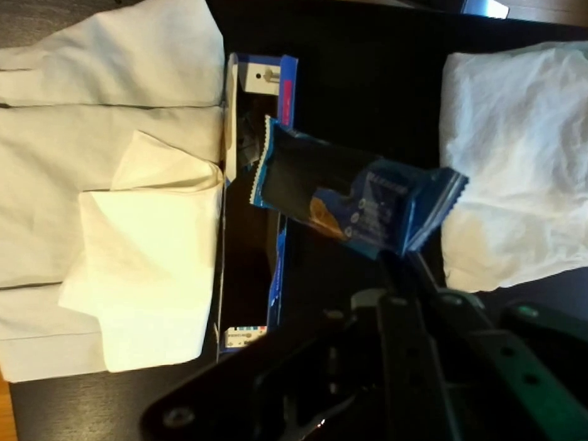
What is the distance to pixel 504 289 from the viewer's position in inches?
21.47

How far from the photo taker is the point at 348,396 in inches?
4.85

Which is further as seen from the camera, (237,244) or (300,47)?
(300,47)

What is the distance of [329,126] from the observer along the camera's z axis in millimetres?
444

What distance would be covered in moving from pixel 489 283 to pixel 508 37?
0.253 metres

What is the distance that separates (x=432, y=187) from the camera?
0.493ft

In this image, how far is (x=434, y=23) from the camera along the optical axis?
1.427 feet

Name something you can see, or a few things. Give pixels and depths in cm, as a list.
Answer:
- blue-wrapped granola bar [346,191]: 16.8 cm

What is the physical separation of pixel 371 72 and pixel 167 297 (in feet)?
0.919

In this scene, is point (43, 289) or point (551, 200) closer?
point (43, 289)

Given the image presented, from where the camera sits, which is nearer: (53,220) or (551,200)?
(53,220)

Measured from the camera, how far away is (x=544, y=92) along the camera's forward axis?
458mm

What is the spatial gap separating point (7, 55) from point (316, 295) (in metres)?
0.340

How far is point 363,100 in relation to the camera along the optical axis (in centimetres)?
44.3

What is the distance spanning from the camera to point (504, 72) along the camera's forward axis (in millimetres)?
441

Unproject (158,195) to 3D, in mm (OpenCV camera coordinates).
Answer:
(-112, -21, 391)

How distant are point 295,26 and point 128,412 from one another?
1.354ft

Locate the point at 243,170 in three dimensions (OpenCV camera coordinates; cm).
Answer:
(-2.9, -2.9, 26.9)
